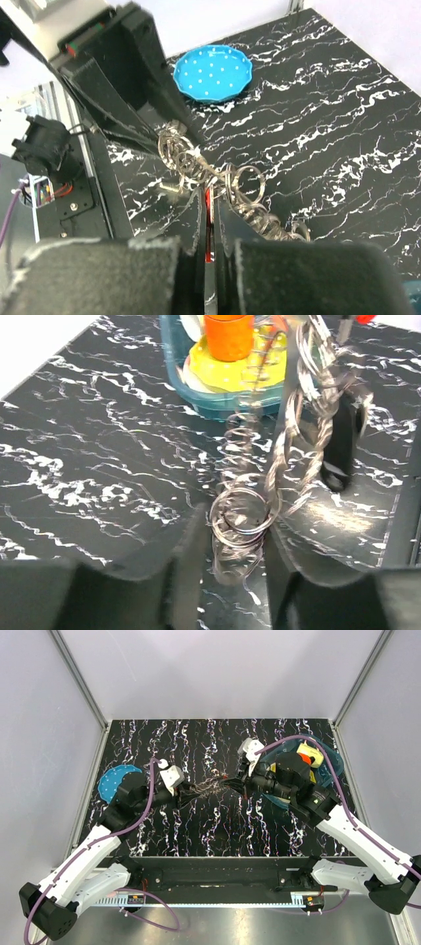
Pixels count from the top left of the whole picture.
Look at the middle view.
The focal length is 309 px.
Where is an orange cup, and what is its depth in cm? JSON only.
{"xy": [228, 327], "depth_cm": 50.1}
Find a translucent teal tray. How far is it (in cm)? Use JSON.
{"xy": [169, 328], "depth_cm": 53.0}
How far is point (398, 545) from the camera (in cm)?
40.4
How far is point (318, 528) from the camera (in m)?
0.415
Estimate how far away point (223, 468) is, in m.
0.472
